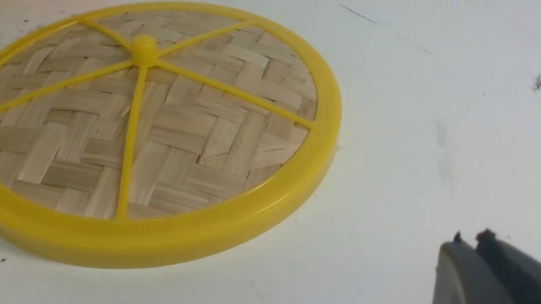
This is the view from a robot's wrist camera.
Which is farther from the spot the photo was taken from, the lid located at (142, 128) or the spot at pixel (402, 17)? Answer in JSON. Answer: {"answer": "spot at pixel (402, 17)"}
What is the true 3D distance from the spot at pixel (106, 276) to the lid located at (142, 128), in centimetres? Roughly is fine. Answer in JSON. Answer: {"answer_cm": 8}
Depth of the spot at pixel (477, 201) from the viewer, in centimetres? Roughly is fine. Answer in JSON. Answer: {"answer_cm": 29}
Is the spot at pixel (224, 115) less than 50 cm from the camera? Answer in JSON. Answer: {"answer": true}
